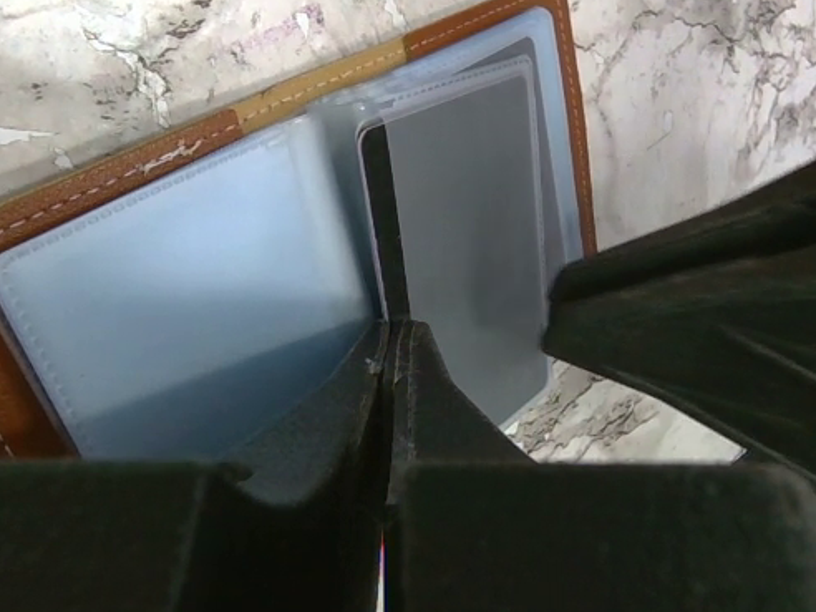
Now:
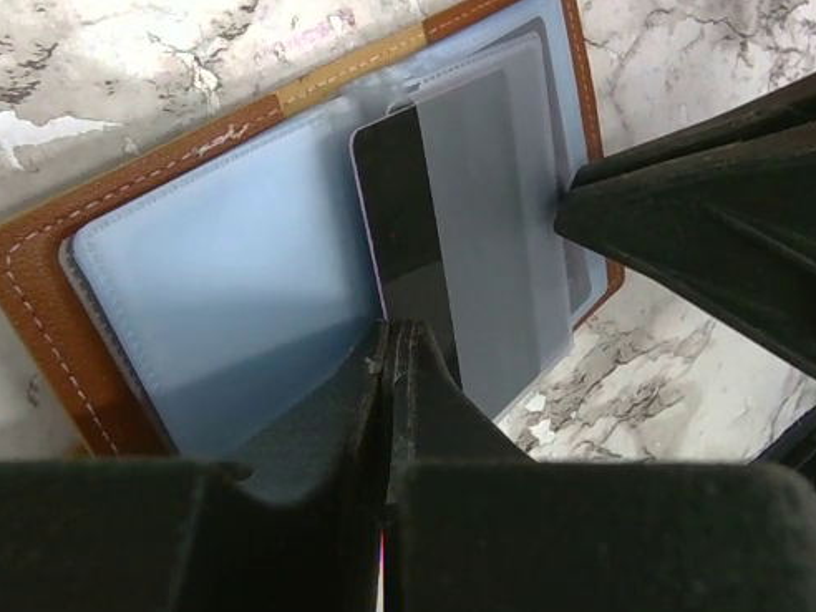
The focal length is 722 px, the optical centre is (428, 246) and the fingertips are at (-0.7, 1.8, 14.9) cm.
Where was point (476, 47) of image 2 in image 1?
[460, 66]
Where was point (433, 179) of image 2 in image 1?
[400, 200]
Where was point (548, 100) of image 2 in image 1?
[536, 131]
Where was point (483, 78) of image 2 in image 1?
[465, 97]
